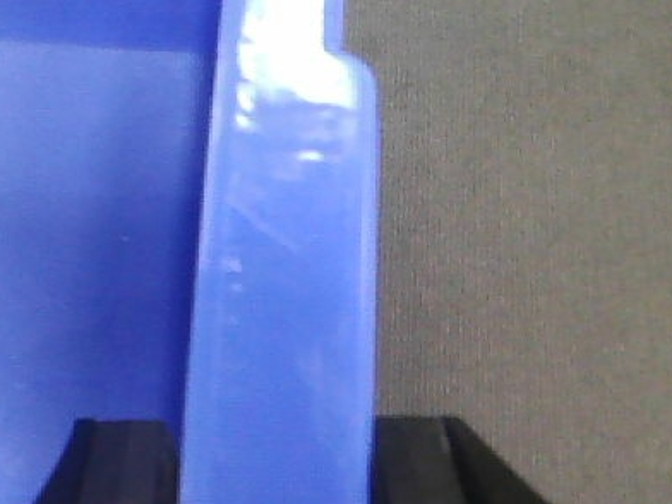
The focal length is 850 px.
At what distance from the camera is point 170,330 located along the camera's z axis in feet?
0.886

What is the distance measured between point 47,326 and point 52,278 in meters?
0.016

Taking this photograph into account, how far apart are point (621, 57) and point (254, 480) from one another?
37.2 centimetres

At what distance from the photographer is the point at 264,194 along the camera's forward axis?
110 mm

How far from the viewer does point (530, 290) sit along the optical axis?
0.377 m

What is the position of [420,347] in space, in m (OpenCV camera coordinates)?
(0.035, 0.040, 0.365)

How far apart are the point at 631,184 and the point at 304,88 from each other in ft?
1.028

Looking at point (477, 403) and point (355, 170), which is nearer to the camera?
point (355, 170)

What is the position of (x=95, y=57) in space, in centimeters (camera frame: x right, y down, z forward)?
(-8.5, -6.9, 29.4)

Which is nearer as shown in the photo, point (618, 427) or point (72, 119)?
point (72, 119)

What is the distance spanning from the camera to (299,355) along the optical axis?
0.343 feet

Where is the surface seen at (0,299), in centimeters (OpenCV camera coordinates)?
(-10.9, 1.5, 26.8)

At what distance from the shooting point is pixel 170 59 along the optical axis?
29.7 cm

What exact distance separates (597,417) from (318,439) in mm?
285

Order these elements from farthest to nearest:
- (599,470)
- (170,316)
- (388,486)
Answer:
1. (599,470)
2. (170,316)
3. (388,486)

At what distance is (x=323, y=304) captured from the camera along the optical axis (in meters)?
0.107

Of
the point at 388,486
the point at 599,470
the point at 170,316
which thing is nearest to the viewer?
the point at 388,486

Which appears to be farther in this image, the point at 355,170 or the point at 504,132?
the point at 504,132

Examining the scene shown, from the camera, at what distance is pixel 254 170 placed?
0.111 m

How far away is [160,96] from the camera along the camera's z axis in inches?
11.56

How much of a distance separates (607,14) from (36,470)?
338 millimetres

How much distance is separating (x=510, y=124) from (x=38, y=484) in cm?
26.3

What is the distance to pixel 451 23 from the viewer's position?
42.2 centimetres
